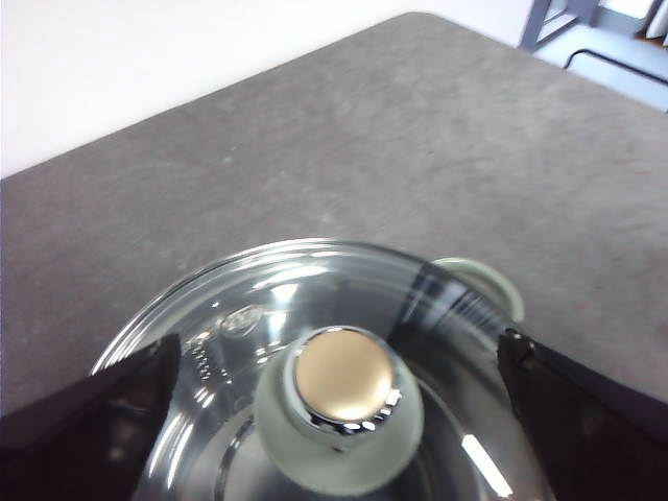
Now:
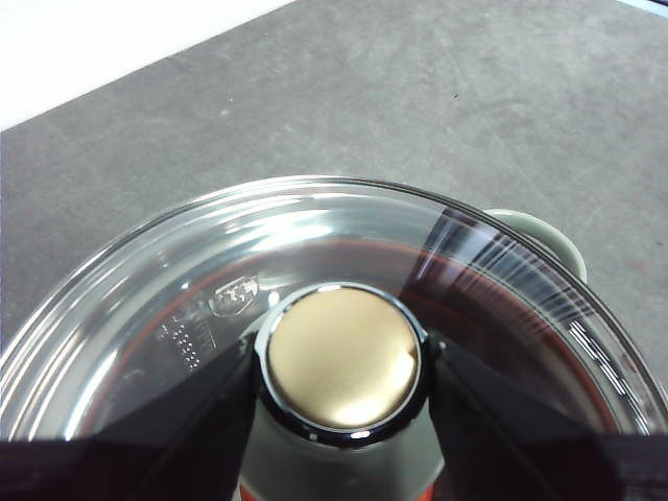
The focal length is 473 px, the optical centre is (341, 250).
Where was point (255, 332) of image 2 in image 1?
moved
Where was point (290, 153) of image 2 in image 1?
[285, 198]
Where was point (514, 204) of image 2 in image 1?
[476, 248]
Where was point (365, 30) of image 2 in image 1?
[353, 91]
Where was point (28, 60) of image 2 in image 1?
[55, 107]
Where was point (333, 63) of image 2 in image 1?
[324, 118]
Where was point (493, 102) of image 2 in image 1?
[461, 159]
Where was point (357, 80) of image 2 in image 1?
[344, 135]
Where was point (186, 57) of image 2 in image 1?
[193, 108]
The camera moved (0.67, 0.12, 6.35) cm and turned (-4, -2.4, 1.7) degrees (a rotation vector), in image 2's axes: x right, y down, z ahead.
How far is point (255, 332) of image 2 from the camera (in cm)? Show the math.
In image 1: it moved, so can't triangulate
Estimated depth: about 13.2 cm
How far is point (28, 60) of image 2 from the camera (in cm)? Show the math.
In image 1: (55, 107)
Lens distortion: small
Corrected for the turn = (55, 107) rotated by (4, 2.4, -1.7) degrees = (71, 82)
Shift in x = 71 - 28 = 43 px
Pixels from centre = 71 - 341 = -270 px
Depth = (focal length * move right - pixels from centre * move ahead) / shift = (473 * 0.67 - (-270) * 6.35) / 43 = (316.91 - (-1714.5)) / 43 = 2031.41 / 43 = 47.2 cm
